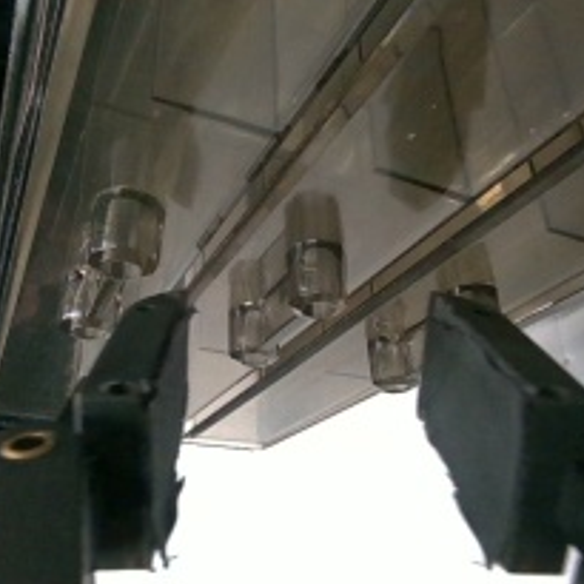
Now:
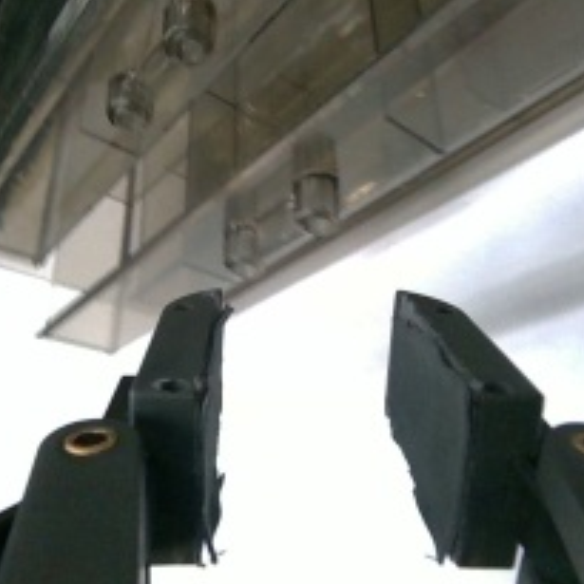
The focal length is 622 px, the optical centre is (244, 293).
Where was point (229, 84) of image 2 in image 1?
[209, 270]
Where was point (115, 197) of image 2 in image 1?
hidden
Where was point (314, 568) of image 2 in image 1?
out of view
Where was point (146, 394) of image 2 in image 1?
on the gripper
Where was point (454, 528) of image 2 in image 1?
on the gripper
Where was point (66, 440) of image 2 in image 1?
on the gripper
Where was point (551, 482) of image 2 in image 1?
on the gripper
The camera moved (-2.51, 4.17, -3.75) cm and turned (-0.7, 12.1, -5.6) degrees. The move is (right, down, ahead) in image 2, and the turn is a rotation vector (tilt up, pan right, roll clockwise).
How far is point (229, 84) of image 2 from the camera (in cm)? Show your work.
Match in image 1: (209, 270)
Lens distortion: small
Without the rotation = (209, 270) rotated by (0.7, -12.1, 5.6) degrees = (77, 251)
Parallax in y = 251 − 84 = 167 px
Pixels from centre = 251 − 293 = -42 px
Depth = (focal length × move down − pixels from centre × move ahead) / parallax = (622 × 4.17 − (-42) × (-3.75)) / 167 = (2593.74 − 157.5) / 167 = 2436.24 / 167 = 14.6 cm
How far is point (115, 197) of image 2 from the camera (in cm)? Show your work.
Match in image 1: hidden, so can't triangulate
Estimated depth ≈ 18.6 cm
